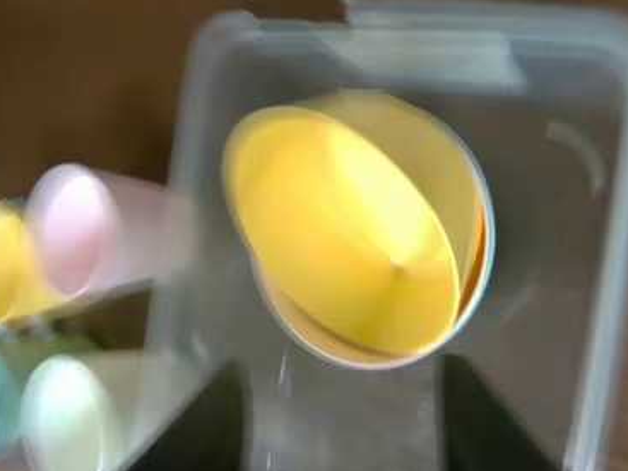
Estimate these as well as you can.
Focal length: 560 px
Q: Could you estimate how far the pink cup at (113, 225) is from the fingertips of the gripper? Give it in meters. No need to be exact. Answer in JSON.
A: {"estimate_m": 0.25}
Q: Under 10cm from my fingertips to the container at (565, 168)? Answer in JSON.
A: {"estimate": false}
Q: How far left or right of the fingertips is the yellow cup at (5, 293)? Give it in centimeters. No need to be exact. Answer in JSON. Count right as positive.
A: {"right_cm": -23}
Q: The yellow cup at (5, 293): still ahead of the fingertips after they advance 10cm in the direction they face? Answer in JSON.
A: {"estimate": true}
